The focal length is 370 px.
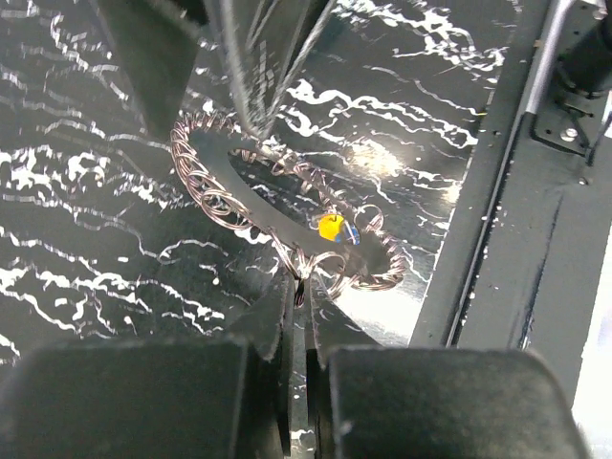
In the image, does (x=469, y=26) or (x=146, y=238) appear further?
(x=469, y=26)

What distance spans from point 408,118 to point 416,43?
3.96 inches

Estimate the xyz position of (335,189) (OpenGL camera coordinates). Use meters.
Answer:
(0.029, 0.045, -0.393)

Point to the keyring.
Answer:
(251,197)

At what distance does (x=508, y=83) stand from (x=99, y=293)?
0.503m

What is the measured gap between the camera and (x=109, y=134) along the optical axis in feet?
1.307

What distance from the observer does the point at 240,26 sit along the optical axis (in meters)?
0.135

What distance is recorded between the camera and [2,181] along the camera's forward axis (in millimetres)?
382

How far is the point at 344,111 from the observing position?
414mm

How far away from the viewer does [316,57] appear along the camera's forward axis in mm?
429

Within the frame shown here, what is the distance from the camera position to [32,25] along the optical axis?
426 millimetres

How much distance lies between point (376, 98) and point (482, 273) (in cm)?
22.2

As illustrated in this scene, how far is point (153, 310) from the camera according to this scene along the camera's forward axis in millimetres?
358

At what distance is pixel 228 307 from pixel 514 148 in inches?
13.91

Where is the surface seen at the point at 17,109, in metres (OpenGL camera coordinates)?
(-0.315, 0.135, -0.402)

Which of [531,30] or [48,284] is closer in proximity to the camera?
[48,284]

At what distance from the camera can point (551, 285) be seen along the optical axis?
1.226 ft
